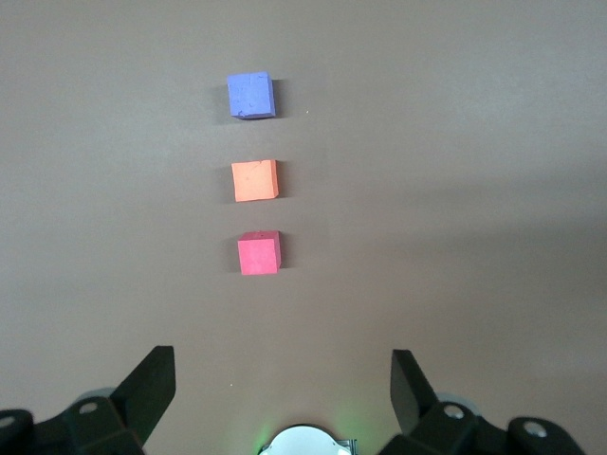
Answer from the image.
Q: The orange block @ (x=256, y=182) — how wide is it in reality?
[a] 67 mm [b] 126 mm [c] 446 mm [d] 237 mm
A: a
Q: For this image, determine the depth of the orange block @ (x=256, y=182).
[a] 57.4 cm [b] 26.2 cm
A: a
